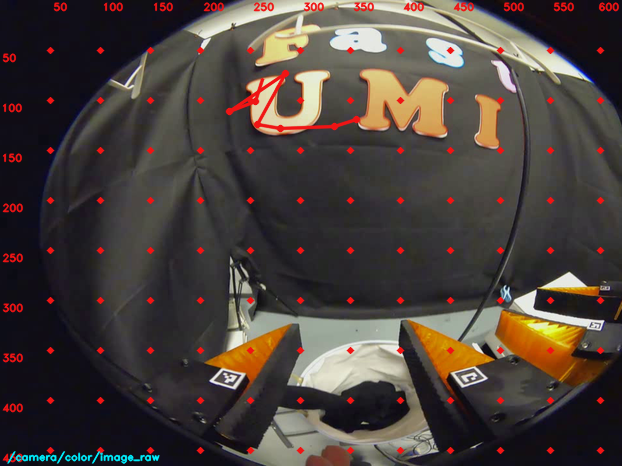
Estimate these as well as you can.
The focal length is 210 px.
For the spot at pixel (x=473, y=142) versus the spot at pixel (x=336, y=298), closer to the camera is the spot at pixel (x=473, y=142).
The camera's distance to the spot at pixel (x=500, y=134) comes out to 44.6 centimeters.
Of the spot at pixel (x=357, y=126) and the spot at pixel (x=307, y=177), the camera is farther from the spot at pixel (x=307, y=177).
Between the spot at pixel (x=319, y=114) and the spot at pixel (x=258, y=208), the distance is 45.8 centimeters.
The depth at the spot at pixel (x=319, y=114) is 60.0 centimeters.
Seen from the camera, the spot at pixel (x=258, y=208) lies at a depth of 79.7 centimeters.
